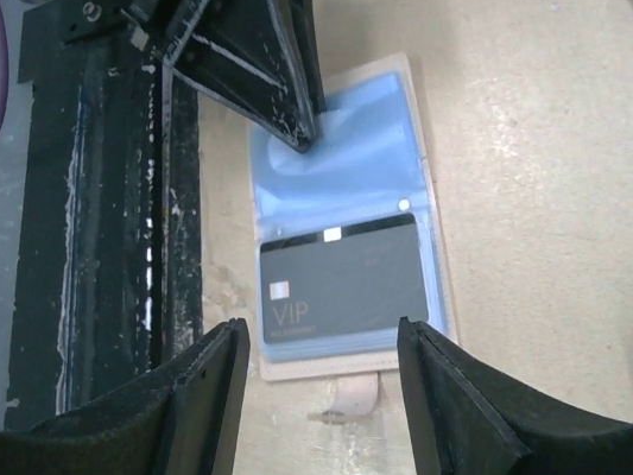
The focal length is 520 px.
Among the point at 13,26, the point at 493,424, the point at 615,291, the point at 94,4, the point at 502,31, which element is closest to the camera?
the point at 493,424

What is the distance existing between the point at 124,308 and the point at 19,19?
0.899ft

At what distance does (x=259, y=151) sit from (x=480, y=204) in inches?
5.13

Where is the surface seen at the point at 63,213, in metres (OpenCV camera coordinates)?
(-0.172, -0.017, 0.354)

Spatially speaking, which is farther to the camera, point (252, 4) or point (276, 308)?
point (276, 308)

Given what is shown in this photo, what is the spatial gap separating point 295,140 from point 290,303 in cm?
8.6

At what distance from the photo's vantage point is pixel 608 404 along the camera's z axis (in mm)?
212

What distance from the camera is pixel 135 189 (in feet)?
1.105

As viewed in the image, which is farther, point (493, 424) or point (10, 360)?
point (10, 360)

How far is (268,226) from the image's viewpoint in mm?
292

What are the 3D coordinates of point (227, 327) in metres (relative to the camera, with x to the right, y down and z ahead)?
(-0.023, 0.023, 0.134)

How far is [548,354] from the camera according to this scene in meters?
0.225

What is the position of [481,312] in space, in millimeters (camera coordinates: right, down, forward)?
(77, 35, 240)

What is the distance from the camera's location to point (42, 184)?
368 mm

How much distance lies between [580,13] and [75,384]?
35.2 cm

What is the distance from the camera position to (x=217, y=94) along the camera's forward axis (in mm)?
256

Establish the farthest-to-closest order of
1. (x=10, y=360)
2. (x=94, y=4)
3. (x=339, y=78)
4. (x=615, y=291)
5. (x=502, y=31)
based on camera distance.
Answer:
1. (x=94, y=4)
2. (x=10, y=360)
3. (x=339, y=78)
4. (x=502, y=31)
5. (x=615, y=291)

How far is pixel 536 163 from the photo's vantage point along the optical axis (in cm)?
24.3

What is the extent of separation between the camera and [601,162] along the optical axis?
0.232 metres

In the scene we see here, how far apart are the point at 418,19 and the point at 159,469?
0.891 ft

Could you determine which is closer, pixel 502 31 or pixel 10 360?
pixel 502 31

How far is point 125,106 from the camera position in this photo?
356 mm

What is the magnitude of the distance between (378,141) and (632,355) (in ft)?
0.502
